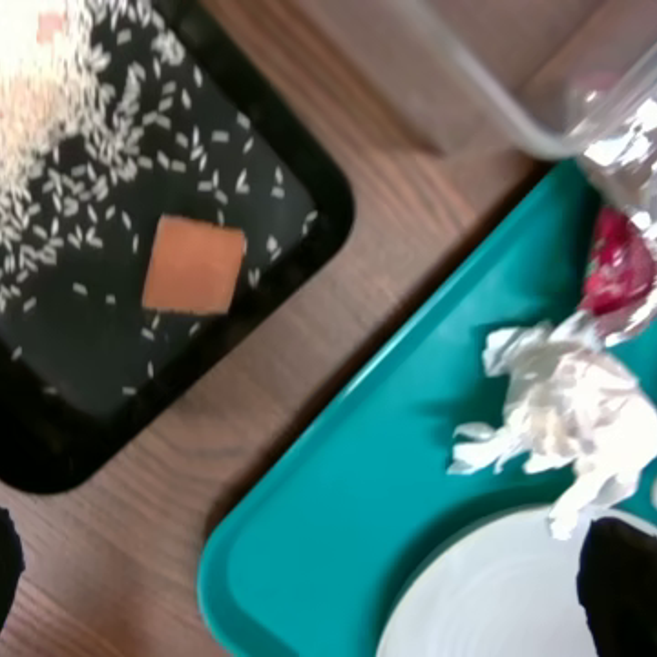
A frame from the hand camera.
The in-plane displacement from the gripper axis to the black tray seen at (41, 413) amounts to 12.0 centimeters to the left and 8.3 centimeters down.
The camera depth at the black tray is 27.4 centimeters.
